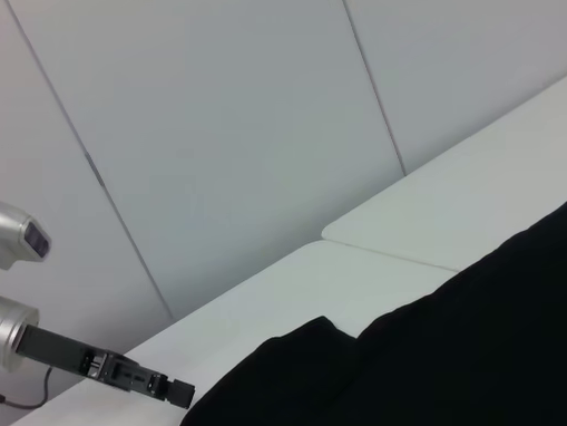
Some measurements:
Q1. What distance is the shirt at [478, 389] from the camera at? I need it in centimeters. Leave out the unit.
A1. 48.7

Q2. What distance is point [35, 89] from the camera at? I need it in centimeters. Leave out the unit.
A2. 77.2

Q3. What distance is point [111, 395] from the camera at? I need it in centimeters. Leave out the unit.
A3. 70.7

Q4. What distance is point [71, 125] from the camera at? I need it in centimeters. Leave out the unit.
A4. 79.6

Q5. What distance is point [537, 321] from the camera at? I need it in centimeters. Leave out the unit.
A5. 53.4

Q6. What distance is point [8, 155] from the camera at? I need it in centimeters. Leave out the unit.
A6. 77.4

